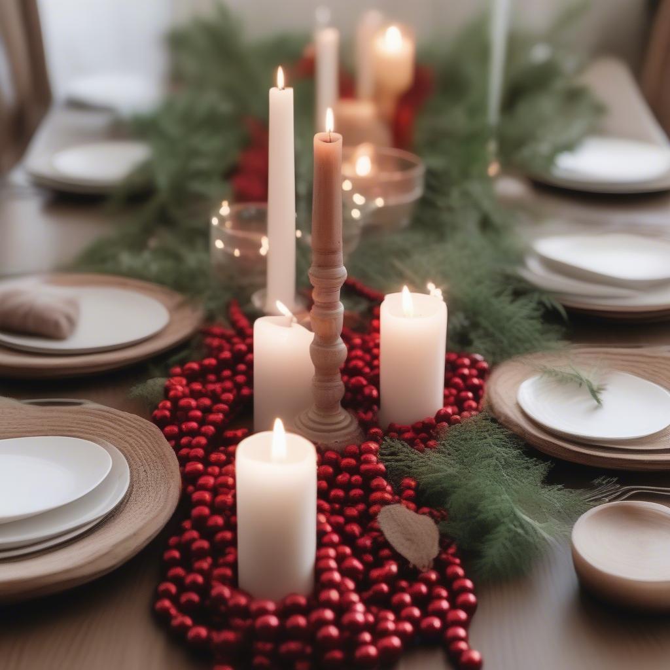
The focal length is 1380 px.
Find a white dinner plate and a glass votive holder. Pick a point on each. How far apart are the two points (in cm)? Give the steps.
White dinner plate: at (566, 282), depth ≈ 185.1 cm
Glass votive holder: at (240, 244), depth ≈ 181.3 cm
Gap across the image ≈ 43.9 cm
Depth gap = 185.1 - 181.3 = 3.8 cm
Distance = √(gap across the image² + depth gap²) = √(43.9² + 3.8²) = 44.1 cm
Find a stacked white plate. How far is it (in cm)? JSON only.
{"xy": [88, 167], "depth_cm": 246.4}
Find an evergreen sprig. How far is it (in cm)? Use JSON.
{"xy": [489, 494], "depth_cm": 138.6}
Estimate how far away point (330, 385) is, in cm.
148.6
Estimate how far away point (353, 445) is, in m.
1.483
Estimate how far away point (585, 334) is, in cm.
180.5
